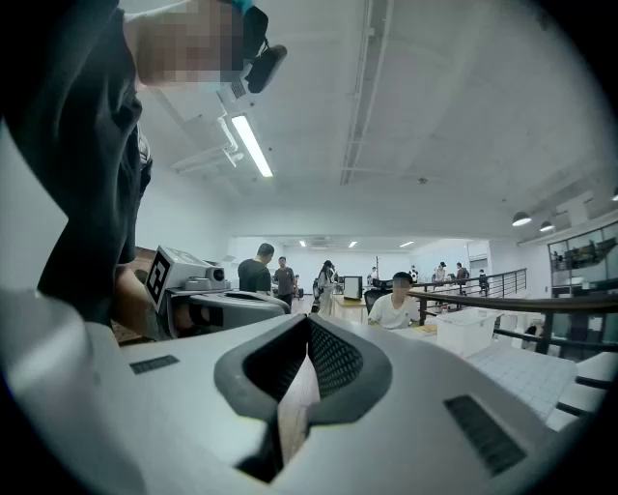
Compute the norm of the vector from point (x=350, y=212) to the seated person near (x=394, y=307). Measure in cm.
Close to 244.2 centimeters.
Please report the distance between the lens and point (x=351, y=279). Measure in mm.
It's 2788 millimeters away.
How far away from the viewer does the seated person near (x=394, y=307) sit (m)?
About 1.308 meters.
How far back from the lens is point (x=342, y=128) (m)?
That's 1.941 meters.
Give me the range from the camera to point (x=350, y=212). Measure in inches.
129.9 inches.
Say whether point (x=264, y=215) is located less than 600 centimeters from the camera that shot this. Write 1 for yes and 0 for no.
1
